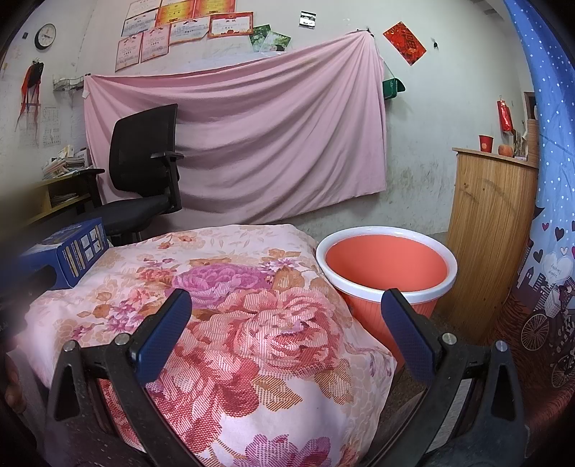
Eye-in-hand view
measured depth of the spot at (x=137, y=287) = 0.239 metres
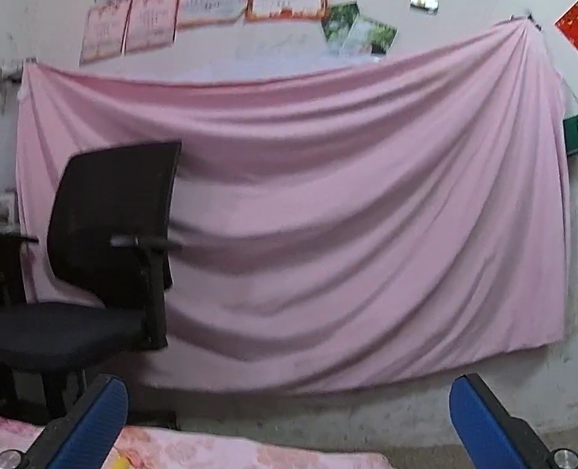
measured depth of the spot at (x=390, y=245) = 1.050 metres
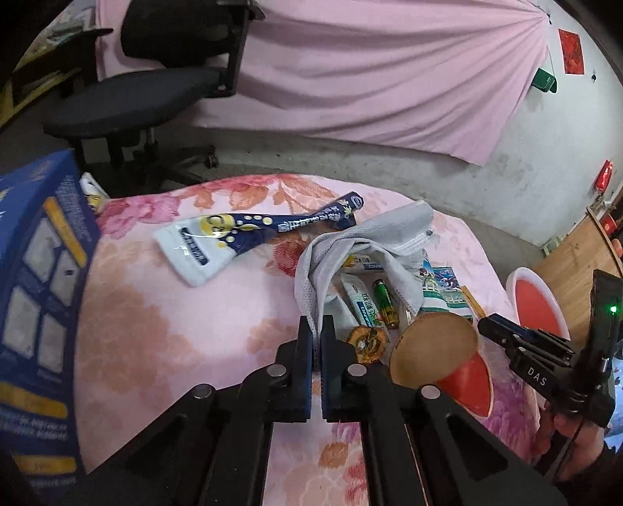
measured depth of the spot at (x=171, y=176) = 0.685 metres
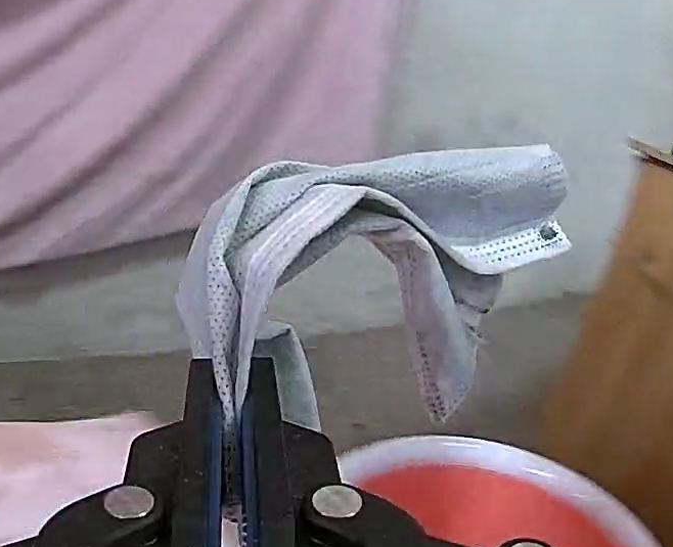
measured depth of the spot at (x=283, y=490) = 0.085 metres
